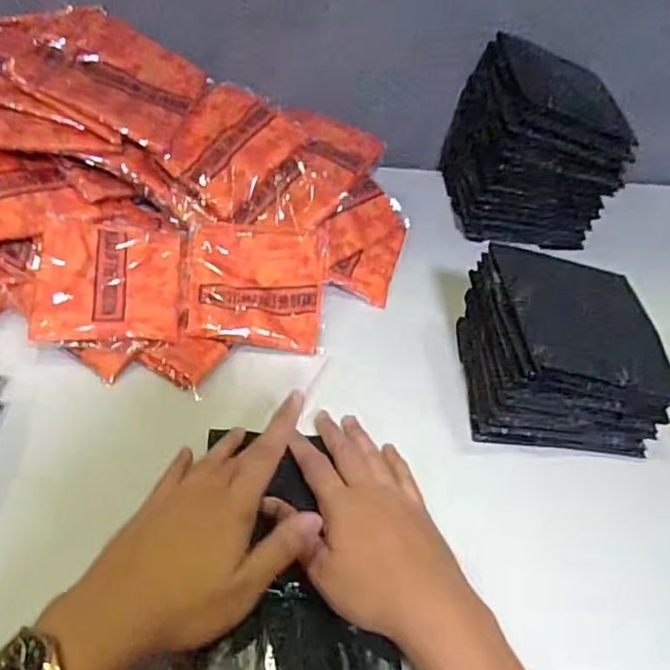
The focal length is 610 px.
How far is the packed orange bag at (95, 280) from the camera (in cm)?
54.9
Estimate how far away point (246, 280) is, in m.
0.558
